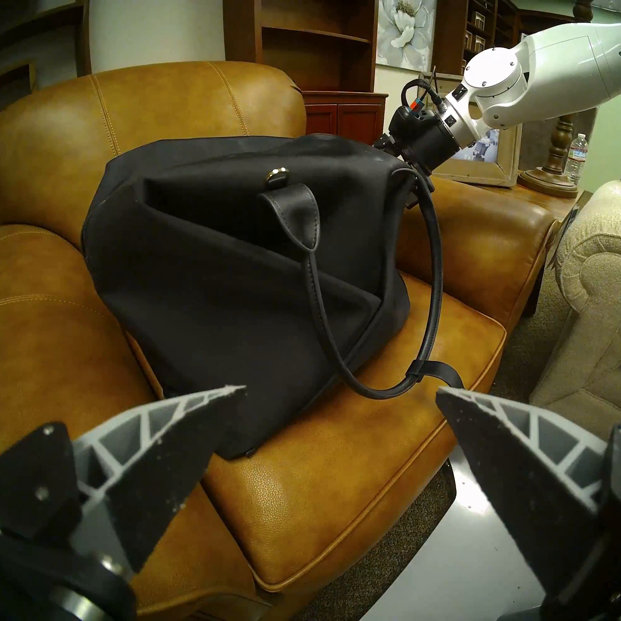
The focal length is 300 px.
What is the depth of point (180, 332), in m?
0.239
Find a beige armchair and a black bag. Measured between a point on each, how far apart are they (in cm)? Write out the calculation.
Beige armchair: pixel (613, 262), depth ≈ 57.0 cm
Black bag: pixel (213, 238), depth ≈ 20.4 cm
Gap in the image plane ≈ 67.6 cm
Depth gap = 57.0 − 20.4 = 36.6 cm
Total distance = √(gap in the image plane² + depth gap²) = √(67.6² + 36.6²) = 76.9 cm
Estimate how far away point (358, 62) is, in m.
1.829
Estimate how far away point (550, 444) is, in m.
0.067
